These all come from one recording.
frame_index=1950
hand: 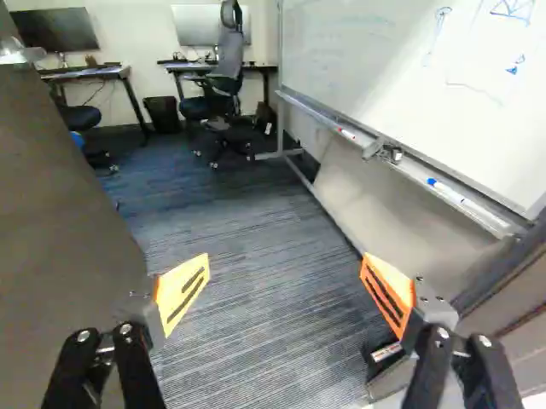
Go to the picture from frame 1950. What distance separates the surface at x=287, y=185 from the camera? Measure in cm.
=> 184.3 cm
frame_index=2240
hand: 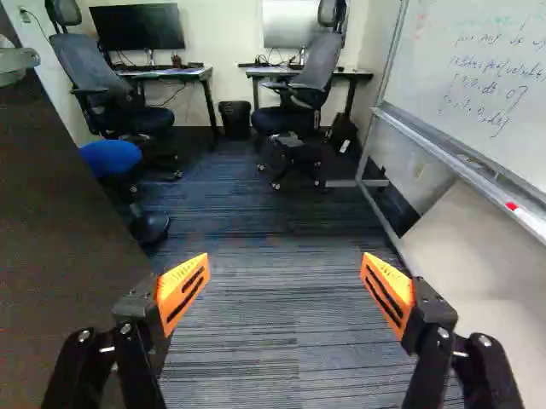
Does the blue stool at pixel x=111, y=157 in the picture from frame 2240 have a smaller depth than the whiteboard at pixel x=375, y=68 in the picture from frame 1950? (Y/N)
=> N
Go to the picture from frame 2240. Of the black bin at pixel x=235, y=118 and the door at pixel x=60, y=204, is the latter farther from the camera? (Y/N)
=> N
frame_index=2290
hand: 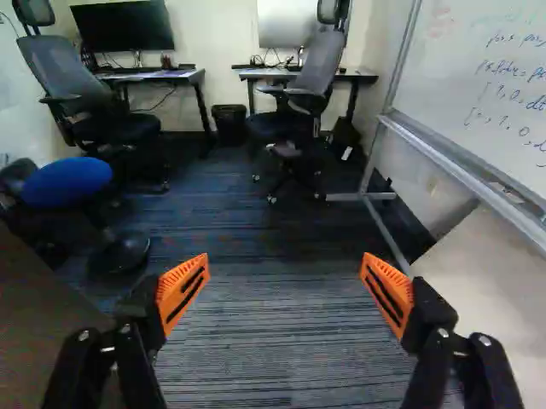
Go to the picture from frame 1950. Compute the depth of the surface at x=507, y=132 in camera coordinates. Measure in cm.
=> 47.7 cm
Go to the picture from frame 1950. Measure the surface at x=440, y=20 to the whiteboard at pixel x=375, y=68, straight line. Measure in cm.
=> 26.0 cm
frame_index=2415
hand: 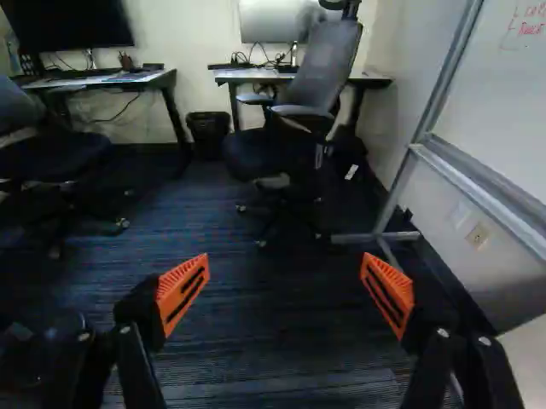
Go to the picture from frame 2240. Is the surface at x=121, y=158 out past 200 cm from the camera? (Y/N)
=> N
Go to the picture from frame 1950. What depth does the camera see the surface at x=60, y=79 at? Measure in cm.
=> 176.6 cm
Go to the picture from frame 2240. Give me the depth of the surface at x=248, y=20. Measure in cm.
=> 204.2 cm
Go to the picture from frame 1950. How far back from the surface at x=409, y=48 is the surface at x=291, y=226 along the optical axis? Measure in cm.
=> 78.6 cm
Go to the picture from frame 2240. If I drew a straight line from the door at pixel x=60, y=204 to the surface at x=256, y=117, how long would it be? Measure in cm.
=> 141.6 cm
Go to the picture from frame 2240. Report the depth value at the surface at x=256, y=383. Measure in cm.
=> 77.7 cm
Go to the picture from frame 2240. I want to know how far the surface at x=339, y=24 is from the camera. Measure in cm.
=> 135.2 cm
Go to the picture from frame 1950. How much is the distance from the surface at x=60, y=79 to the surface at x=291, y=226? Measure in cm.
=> 247.0 cm
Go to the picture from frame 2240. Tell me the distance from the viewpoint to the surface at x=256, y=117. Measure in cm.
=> 158.3 cm
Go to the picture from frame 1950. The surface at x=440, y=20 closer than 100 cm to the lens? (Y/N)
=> Y
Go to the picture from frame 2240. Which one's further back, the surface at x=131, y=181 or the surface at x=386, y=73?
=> The surface at x=131, y=181
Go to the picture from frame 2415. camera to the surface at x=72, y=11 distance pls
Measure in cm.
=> 130.6 cm
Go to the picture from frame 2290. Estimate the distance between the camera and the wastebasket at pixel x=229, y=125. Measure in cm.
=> 229.8 cm
